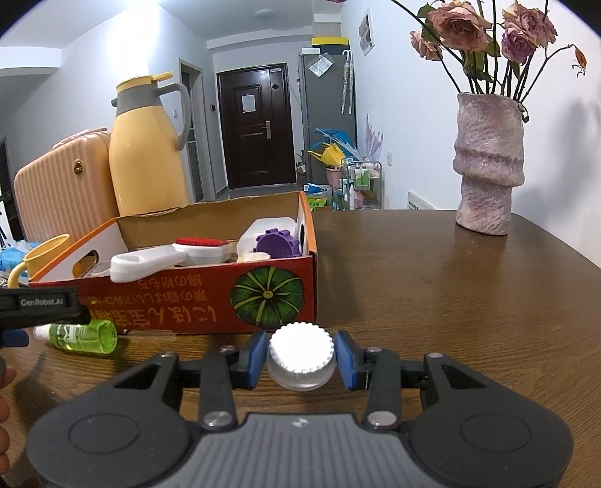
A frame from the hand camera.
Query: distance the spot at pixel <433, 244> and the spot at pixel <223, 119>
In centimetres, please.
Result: 462.3 centimetres
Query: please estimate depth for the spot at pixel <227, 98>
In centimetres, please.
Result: 383.7 centimetres
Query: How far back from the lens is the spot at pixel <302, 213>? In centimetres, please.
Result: 34.0 centimetres
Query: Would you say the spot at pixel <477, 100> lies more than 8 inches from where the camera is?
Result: Yep
